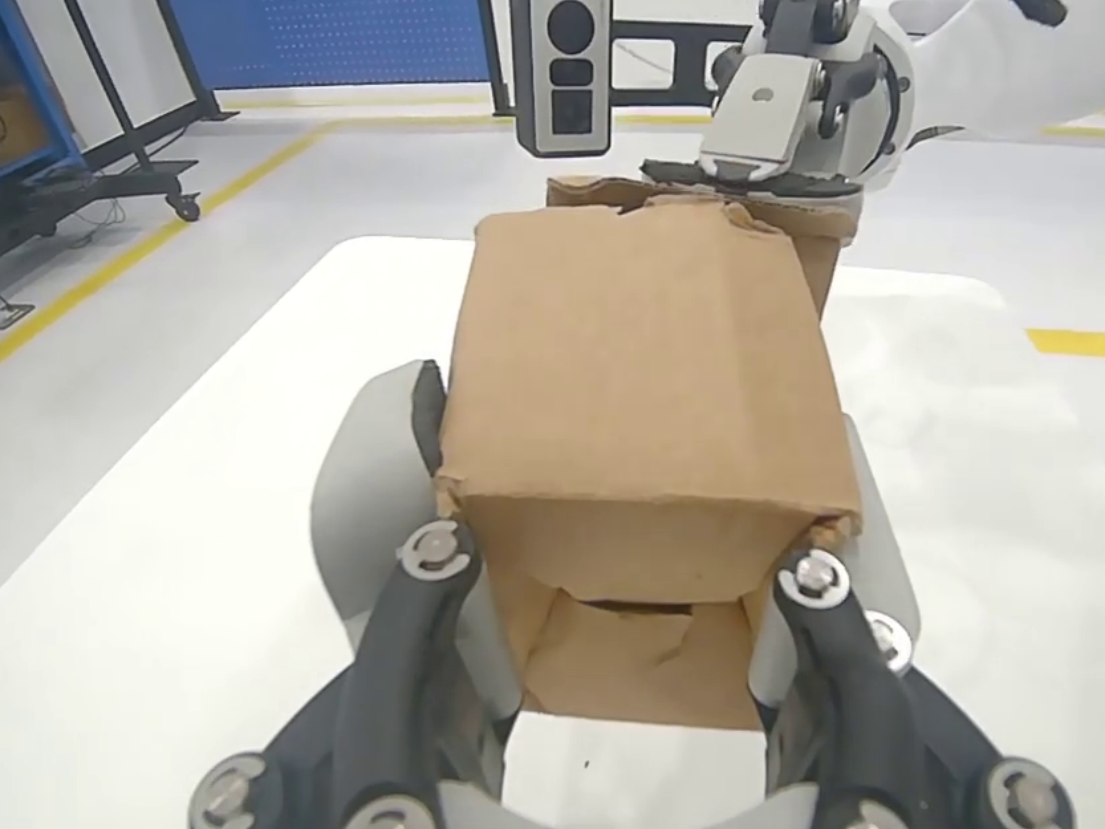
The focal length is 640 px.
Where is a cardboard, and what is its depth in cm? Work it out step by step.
Location: (645, 435)
Edge pixels: (441, 438), (855, 474)
Size in pixels = sqrt((855 - 441)^2 + (474 - 438)^2) = 416 px
True size: about 6.6 cm
Depth = focal length * true size / size in pixels = 640 * 6.6 / 416 = 10.2 cm
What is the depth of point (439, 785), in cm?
6.7
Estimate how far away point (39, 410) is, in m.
1.373
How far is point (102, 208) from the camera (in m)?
2.239
